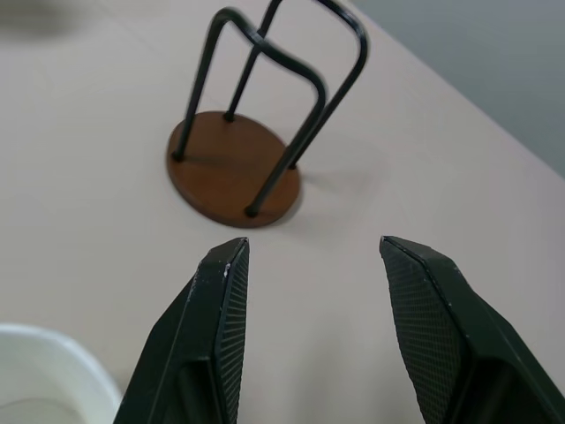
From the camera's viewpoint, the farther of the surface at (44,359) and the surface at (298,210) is the surface at (298,210).
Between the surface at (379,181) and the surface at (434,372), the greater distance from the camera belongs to the surface at (379,181).
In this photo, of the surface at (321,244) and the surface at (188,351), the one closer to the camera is the surface at (188,351).
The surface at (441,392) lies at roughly 66 millimeters from the camera.
